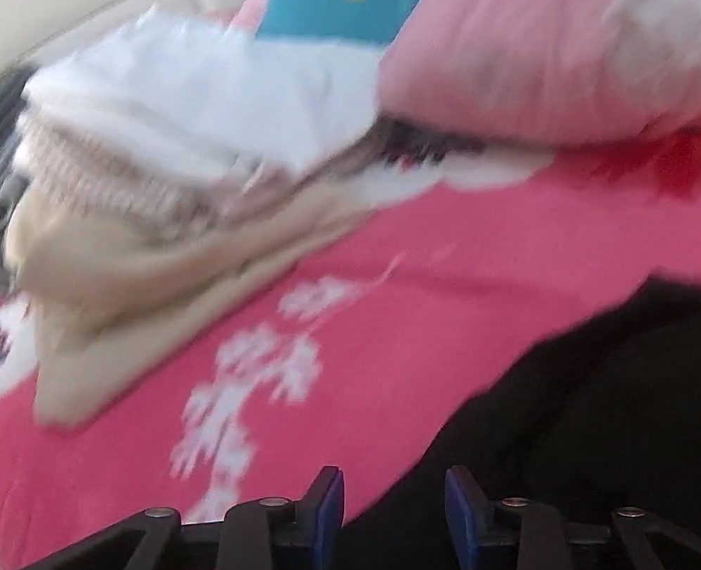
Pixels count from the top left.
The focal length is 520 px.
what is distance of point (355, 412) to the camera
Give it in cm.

About 23.5 cm.

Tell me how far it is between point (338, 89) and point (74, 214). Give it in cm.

About 23.2 cm.

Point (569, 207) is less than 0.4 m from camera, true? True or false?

True.

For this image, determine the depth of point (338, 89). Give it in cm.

About 42.2 cm.

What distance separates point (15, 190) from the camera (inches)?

About 16.0 in.

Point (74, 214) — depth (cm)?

About 37.0 cm.

